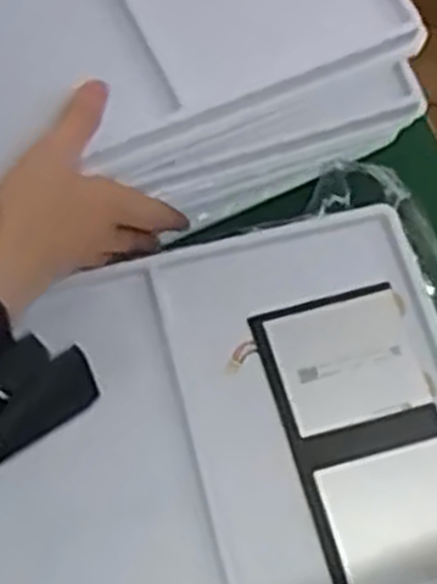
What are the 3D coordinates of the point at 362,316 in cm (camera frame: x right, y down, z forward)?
(8.7, 1.4, 58.5)

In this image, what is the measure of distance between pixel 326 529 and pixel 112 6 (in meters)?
0.322

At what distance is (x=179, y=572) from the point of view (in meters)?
0.538

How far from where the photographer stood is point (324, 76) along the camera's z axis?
54.4 centimetres

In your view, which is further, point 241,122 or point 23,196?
point 241,122

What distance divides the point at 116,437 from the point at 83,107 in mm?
191

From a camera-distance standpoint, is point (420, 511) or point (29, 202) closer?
point (29, 202)

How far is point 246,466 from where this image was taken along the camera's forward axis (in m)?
0.557

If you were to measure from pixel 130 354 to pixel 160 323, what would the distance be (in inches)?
0.99

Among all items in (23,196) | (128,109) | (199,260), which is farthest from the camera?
(199,260)

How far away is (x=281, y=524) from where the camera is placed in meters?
0.545

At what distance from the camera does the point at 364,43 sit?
0.548 m

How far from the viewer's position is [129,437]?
0.560 metres

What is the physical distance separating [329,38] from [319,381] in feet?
0.660

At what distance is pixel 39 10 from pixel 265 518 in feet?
1.056

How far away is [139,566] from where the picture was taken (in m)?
0.540

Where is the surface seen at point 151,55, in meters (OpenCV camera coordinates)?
(-0.039, -0.136, 0.537)

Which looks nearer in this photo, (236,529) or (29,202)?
(29,202)

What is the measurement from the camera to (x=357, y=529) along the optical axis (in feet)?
1.787

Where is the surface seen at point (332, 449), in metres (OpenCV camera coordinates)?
(0.065, 0.088, 0.560)

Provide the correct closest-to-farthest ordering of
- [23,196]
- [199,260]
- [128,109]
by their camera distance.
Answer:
[23,196], [128,109], [199,260]

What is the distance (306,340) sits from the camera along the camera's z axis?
22.75 inches

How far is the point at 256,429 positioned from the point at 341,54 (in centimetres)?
22.3
